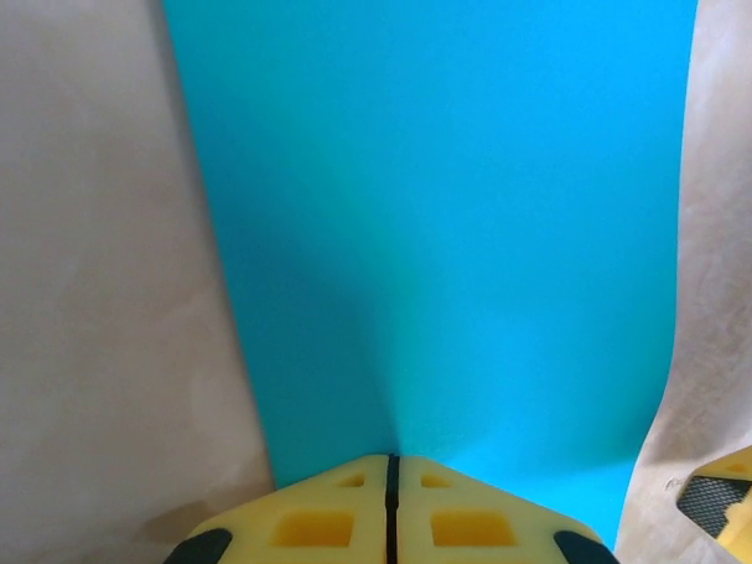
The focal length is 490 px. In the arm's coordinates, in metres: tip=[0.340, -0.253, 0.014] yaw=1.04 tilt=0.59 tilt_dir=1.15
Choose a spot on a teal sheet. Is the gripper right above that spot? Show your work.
Teal sheet: pixel (441, 179)
Going straight down, the gripper lands at: (389, 476)
Offset right in the picture ≈ 0.008 m
Offset up in the picture ≈ 0.056 m
Picture right, in the arm's axes = (cos(yaw), sin(yaw)) = (cos(1.04), sin(1.04)) = (0.506, 0.862)
Picture up, in the arm's axes = (-sin(yaw), cos(yaw)) = (-0.862, 0.506)
Move = offset right × picture right + offset up × picture up = 0.008 × (0.506, 0.862) + 0.056 × (-0.862, 0.506) = (-0.044, 0.035) m
New position = tip + move = (0.340, -0.253) + (-0.044, 0.035) = (0.296, -0.218) m
Distance to move = √((-0.044)² + 0.035²) = 0.056 m
Lined up (within 0.02 m)? 0.056 ≥ 0.02, so no
